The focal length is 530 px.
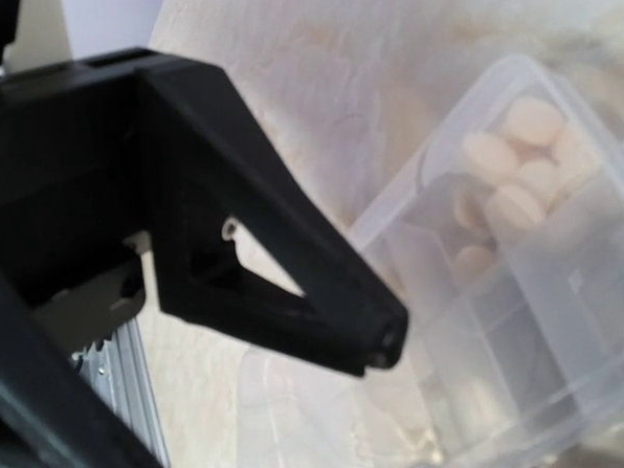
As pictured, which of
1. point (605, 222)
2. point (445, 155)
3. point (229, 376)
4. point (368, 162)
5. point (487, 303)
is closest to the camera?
point (605, 222)

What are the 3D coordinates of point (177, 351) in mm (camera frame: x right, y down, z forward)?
(-78, 68, 302)

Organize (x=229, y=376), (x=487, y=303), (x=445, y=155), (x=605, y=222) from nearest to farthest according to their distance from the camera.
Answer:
(x=605, y=222), (x=487, y=303), (x=445, y=155), (x=229, y=376)

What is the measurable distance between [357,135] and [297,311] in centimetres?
8.6

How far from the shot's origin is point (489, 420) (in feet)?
0.37

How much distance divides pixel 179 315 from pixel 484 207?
0.08 metres

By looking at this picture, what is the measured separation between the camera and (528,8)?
0.12 m

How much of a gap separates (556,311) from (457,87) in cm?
6.9

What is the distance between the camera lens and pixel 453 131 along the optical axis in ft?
0.46

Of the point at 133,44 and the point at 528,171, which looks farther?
the point at 133,44

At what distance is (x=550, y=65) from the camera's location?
11.5 centimetres

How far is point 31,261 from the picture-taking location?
0.12 m

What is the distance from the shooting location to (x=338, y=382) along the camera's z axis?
0.16m

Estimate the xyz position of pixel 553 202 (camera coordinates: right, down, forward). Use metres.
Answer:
(0.052, -0.007, 0.110)

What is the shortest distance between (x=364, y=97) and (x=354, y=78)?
0.52 inches

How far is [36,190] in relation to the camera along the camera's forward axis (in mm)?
105

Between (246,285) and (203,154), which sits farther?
(246,285)

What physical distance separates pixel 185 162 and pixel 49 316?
1.98 inches

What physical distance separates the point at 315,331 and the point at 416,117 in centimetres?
7.8

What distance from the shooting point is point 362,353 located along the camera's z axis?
0.328ft

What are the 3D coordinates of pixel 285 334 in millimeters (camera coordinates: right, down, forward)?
(-6, 21, 113)

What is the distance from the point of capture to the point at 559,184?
109 millimetres

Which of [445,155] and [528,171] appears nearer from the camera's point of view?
[528,171]
